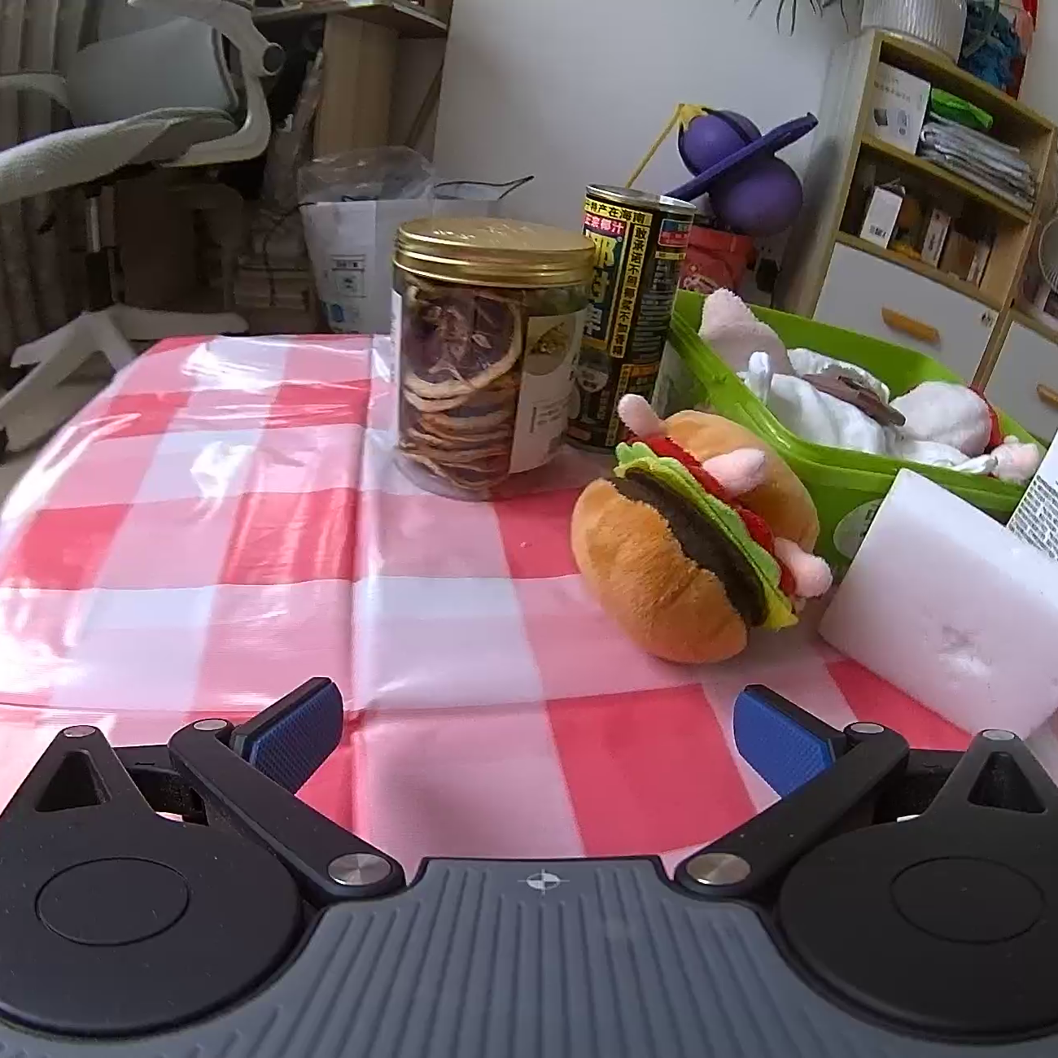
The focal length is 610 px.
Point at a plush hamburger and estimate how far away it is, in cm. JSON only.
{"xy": [695, 541], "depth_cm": 16.6}
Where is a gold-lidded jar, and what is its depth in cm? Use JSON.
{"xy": [491, 299], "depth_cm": 21.0}
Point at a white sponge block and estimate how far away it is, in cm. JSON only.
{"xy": [957, 611], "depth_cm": 17.4}
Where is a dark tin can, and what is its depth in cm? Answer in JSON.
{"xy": [636, 229], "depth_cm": 24.0}
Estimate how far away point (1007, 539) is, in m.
0.165
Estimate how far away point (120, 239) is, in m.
1.071
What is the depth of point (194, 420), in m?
0.283
